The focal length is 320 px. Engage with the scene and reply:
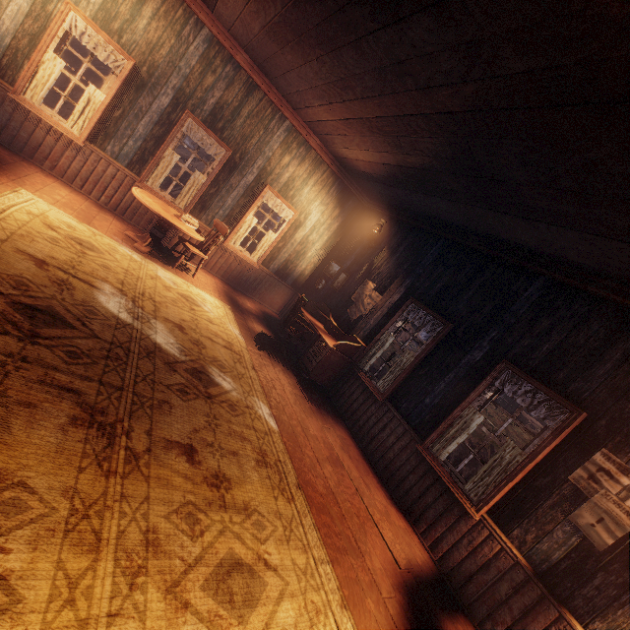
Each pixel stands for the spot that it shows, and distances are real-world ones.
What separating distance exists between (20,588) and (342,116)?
6170 mm

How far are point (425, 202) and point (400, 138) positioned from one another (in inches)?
62.6

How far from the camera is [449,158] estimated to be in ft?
13.4

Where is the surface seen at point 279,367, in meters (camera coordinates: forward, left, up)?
(5.57, 0.63, -0.93)

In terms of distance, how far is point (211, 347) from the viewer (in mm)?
4258

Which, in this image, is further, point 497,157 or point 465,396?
point 465,396

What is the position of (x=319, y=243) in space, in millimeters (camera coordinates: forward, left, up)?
(8398, -118, 1903)

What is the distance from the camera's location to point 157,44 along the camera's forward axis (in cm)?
542

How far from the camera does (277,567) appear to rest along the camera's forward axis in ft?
7.32

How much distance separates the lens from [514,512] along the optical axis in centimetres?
353

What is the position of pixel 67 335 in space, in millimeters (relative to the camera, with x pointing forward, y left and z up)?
(2648, 2082, -170)

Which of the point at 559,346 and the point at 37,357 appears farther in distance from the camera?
the point at 559,346

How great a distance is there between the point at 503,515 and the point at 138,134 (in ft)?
26.8

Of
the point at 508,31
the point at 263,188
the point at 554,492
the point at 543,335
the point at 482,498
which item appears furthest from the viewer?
the point at 263,188

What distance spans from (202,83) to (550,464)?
8.01 meters

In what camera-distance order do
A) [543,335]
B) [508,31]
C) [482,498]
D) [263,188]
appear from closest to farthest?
[508,31] < [482,498] < [543,335] < [263,188]

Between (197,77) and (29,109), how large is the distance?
280cm

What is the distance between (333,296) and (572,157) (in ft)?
17.3

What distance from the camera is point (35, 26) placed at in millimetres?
4809

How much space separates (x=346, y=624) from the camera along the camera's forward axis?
2.24 meters

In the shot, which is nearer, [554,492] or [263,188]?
[554,492]

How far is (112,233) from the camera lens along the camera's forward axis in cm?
535

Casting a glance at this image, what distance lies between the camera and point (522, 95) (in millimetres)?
2572
